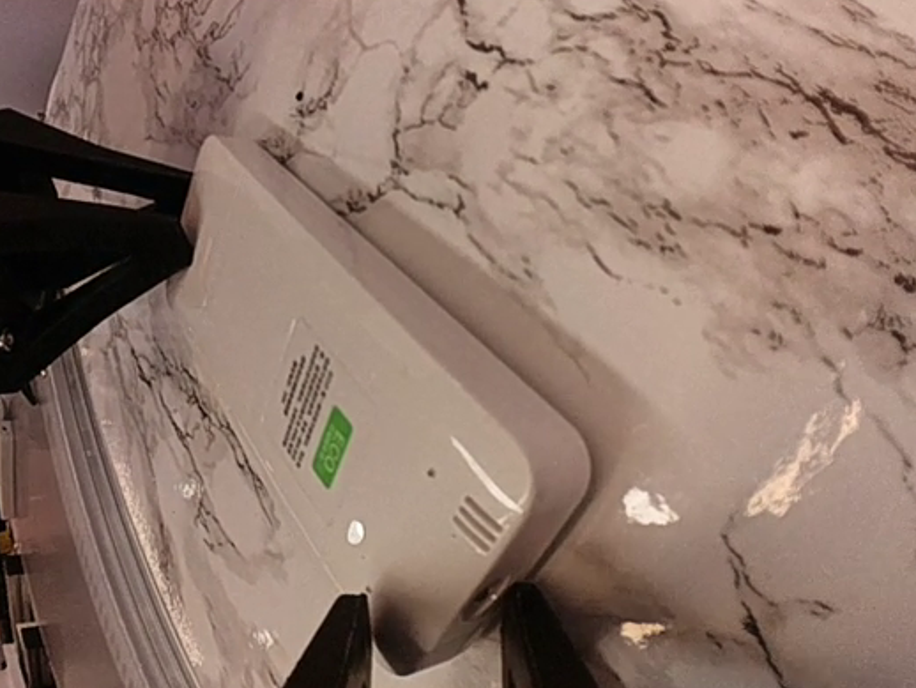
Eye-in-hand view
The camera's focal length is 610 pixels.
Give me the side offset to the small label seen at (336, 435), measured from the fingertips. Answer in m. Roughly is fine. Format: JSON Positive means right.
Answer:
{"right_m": -0.02}
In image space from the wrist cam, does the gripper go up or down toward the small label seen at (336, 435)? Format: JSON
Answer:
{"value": "up"}
